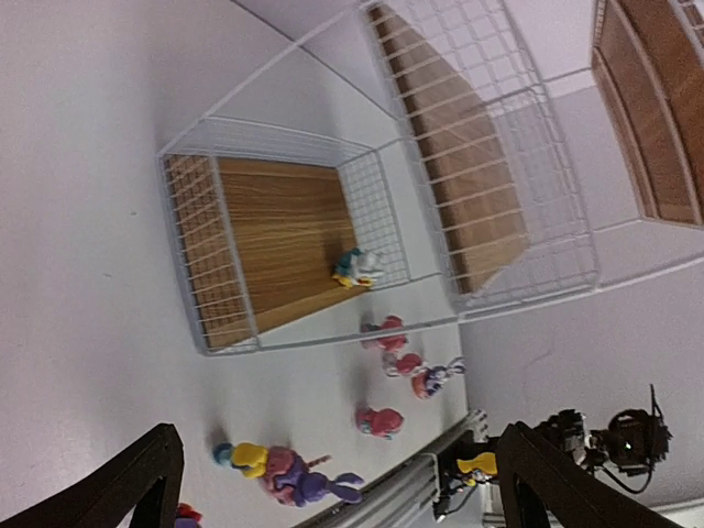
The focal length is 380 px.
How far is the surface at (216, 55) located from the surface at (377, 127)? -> approx. 41.2 cm
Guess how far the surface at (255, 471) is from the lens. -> approx. 28.0 cm
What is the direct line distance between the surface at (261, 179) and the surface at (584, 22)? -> approx. 71.4 cm
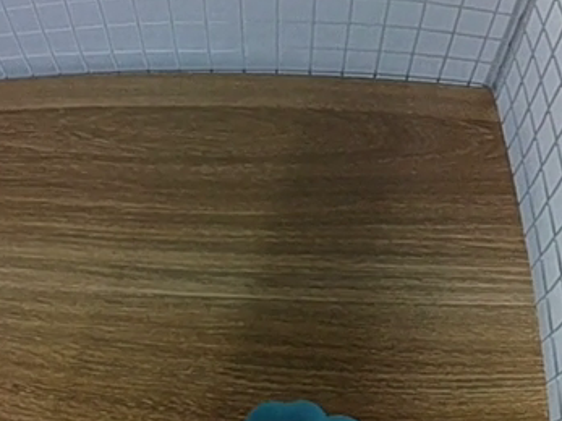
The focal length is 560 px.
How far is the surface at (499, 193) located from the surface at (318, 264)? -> approx. 7.1 cm
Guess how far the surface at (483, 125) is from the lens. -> approx. 20.2 cm
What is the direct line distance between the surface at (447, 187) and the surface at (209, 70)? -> approx. 10.4 cm
